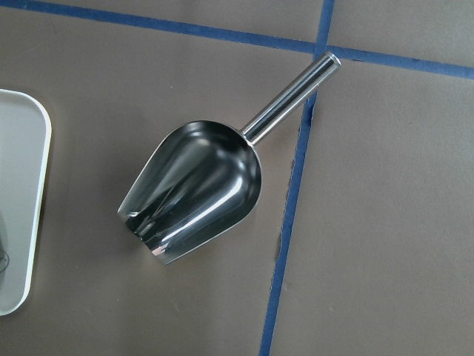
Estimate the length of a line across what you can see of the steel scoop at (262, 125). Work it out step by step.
True size: about 23.6 cm
Edge pixels: (137, 236), (338, 60)
Size in pixels = sqrt((338 - 137)^2 + (236 - 60)^2) = 267 px
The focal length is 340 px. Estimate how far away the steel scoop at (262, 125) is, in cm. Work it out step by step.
Depth = focal length * true size / size in pixels = 340 * 23.6 / 267 = 30.1 cm
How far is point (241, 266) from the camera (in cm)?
33.7
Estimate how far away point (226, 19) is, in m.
0.322
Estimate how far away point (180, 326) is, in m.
0.344
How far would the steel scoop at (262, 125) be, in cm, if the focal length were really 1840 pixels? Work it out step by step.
Depth = focal length * true size / size in pixels = 1840 * 23.6 / 267 = 162.6 cm
